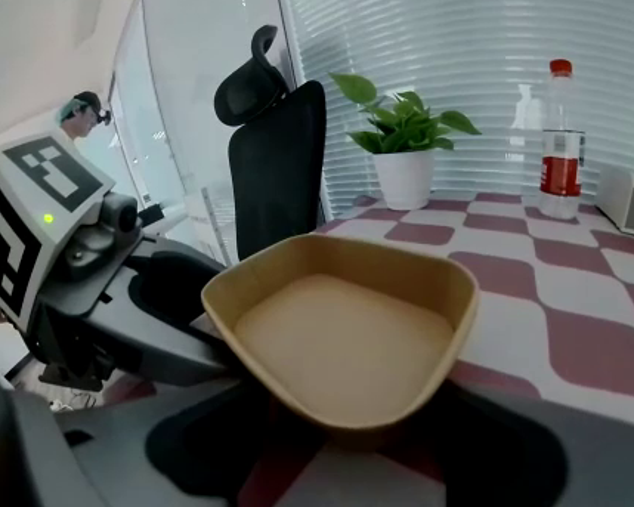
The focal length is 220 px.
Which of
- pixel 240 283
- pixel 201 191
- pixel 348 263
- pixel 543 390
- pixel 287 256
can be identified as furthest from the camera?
pixel 201 191

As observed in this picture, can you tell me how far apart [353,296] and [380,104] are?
1.677 ft

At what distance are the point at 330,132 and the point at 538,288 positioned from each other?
59.8cm

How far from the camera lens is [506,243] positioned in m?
0.195

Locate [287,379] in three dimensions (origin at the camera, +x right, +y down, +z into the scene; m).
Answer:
(-0.017, 0.065, 0.107)

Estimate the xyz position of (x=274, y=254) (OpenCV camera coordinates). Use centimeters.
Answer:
(-3.8, 0.1, 20.0)

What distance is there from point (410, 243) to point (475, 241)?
3.01 inches

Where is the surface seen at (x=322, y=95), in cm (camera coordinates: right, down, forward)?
(0.2, -26.9, 34.4)

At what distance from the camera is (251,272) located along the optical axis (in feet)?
0.626

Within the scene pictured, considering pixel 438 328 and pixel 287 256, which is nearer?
pixel 438 328

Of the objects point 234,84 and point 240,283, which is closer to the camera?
point 240,283

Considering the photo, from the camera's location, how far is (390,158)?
1.021 feet

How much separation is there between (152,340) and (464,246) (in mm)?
273

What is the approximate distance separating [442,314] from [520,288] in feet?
0.313

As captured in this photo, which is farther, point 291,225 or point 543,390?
point 291,225

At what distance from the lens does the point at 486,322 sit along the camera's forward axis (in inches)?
4.56

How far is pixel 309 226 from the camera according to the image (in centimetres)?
44.4

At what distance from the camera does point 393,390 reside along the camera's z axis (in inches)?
3.46

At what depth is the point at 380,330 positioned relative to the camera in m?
0.114

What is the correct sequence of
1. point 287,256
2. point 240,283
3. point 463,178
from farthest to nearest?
point 463,178 → point 287,256 → point 240,283

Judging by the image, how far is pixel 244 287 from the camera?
0.187 meters

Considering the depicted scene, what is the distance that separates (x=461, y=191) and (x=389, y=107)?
0.254 m

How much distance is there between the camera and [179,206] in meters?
1.499
